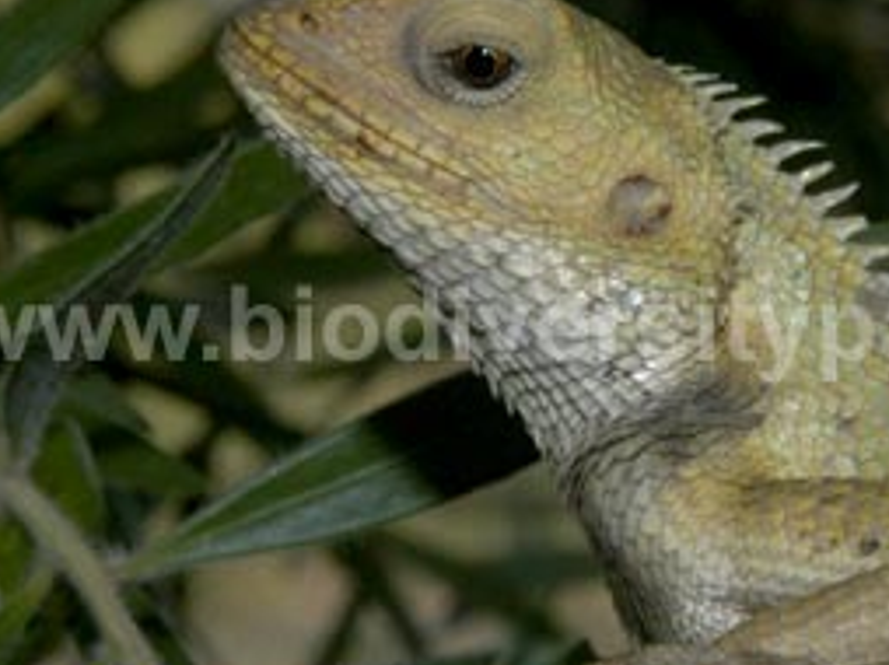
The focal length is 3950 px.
Prompt: the camera and the green leaf located at (x=355, y=477) more than 90 mm apart? Format: JSON
Response: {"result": true}

Prompt: Check whether the distance from the camera to point (x=519, y=71) is below 540 mm. Format: JSON
Response: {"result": true}

Prompt: Give the depth of point (x=617, y=152) relative to the camera. (in mm) Format: JSON
Response: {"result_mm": 230}

Prompt: From this vantage point, how far off is point (x=463, y=64) in mm? Format: JSON
Response: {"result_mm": 228}

Prompt: Please report the distance between the lens and point (x=386, y=162). (in mm) Format: JSON
Response: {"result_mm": 228}

Prompt: What's the straight distance from point (x=463, y=64) over to the green leaf located at (x=355, y=477) in mm? Format: JSON
Response: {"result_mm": 30}

Prompt: Could you work out the distance between point (x=617, y=152) and point (x=386, y=162) in mm? Format: JSON
Response: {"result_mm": 13}

